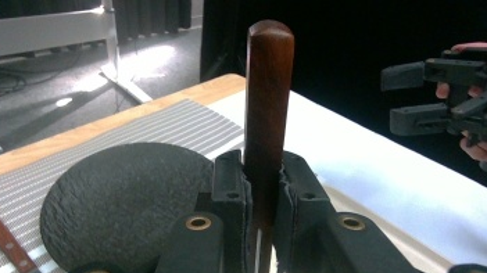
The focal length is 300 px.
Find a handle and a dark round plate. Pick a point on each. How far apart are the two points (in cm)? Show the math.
Handle: at (271, 38), depth ≈ 7.6 cm
Dark round plate: at (117, 200), depth ≈ 35.0 cm
Difference across the image ≈ 15.8 cm
Depth difference = 35.0 − 7.6 = 27.4 cm
Straight-line distance = √(difference across the image² + depth difference²) = √(15.8² + 27.4²) = 31.6 cm
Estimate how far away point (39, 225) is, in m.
0.295
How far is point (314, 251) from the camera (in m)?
0.080
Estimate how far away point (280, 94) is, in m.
0.082
